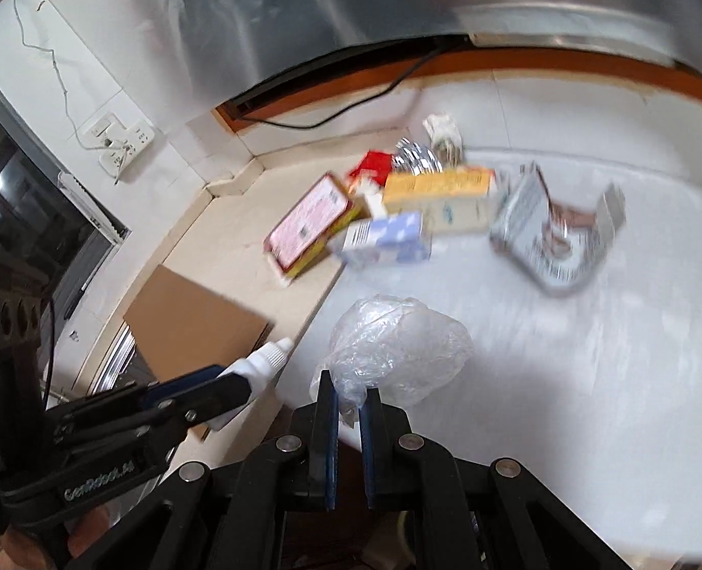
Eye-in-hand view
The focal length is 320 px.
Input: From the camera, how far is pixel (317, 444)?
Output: 0.076 meters
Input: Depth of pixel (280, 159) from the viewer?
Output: 0.635 meters
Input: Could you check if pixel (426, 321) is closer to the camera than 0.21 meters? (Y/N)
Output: Y
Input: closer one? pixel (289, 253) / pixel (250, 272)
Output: Pixel (289, 253)
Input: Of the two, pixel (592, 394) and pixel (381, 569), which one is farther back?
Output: Pixel (381, 569)
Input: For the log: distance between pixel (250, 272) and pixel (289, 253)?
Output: 0.105 meters
